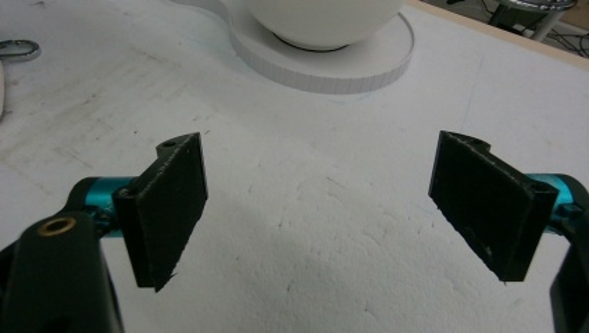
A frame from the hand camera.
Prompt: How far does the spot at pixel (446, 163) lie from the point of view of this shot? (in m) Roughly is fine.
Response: 0.10 meters

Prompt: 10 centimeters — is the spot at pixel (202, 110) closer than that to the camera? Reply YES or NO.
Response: NO

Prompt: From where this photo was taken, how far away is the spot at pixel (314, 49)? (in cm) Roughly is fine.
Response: 24 centimeters

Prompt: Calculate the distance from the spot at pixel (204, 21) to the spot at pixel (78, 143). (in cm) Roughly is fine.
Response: 16 centimeters

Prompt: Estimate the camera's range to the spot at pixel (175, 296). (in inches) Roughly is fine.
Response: 5 inches

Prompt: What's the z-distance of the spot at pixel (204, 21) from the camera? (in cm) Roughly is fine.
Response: 28 centimeters

